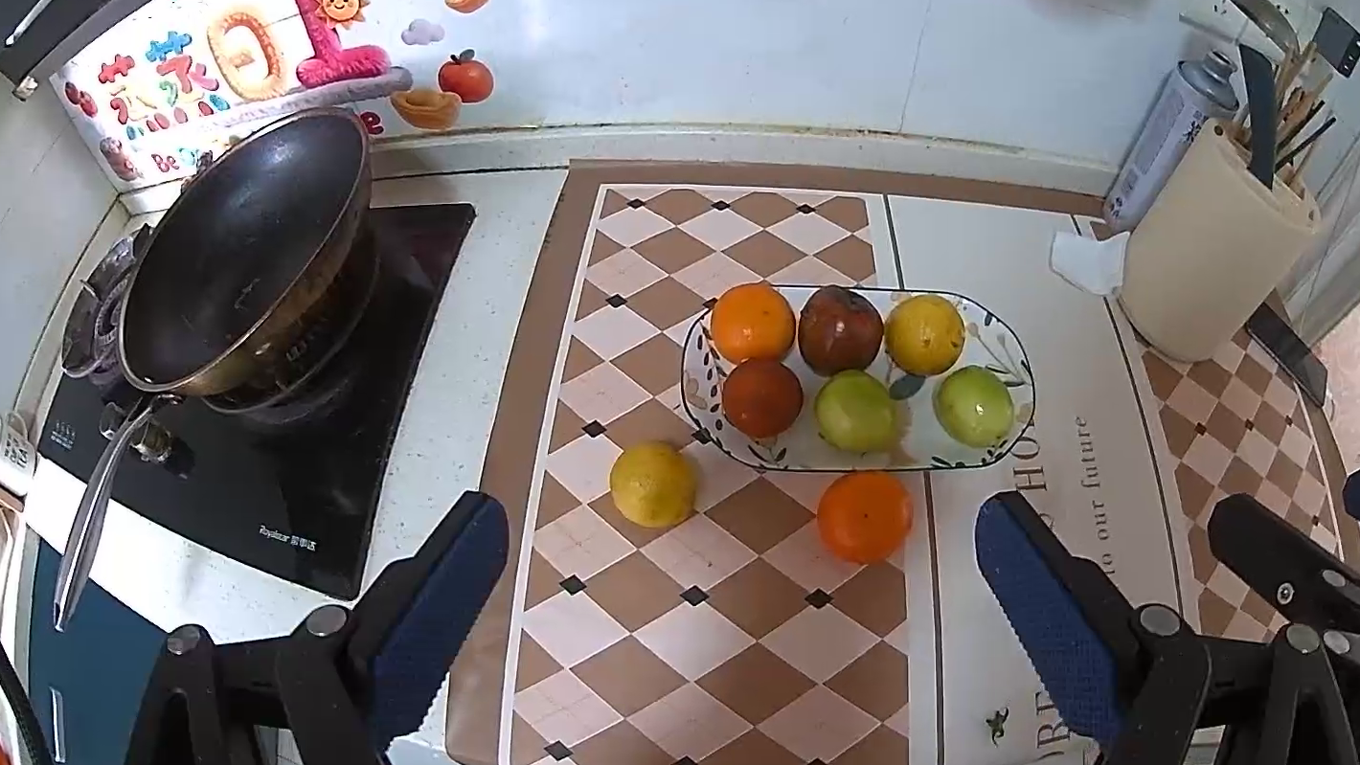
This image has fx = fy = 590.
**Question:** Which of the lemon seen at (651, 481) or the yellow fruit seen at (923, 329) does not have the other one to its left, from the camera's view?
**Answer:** The lemon.

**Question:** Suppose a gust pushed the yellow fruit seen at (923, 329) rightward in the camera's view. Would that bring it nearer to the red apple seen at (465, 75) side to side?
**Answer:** No.

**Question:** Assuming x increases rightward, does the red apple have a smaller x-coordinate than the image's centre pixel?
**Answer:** Yes.

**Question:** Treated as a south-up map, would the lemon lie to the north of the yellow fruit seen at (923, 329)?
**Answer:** Yes.

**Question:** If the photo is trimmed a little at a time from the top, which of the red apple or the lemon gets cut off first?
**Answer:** The red apple.

